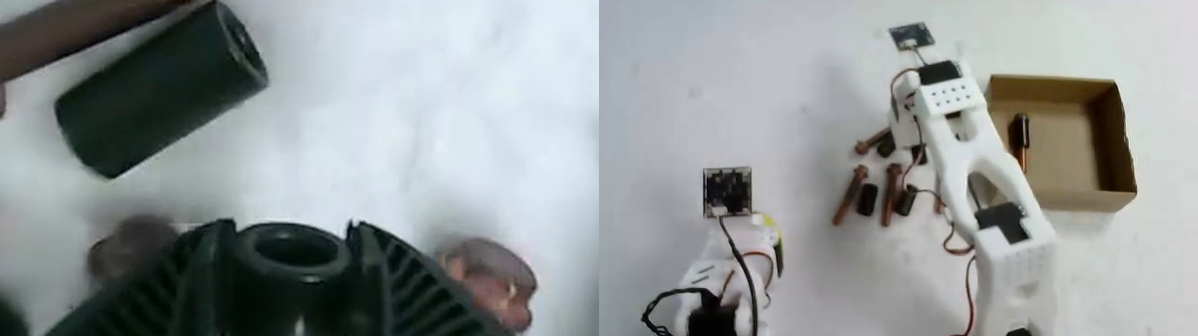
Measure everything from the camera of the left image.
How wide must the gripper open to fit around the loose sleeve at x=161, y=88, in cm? about 1.7 cm
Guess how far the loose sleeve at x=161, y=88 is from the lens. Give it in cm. about 13.5 cm
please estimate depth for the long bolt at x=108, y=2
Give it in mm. about 136 mm
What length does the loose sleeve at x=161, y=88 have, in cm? about 3.6 cm
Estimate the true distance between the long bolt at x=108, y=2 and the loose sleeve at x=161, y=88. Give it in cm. about 1.7 cm
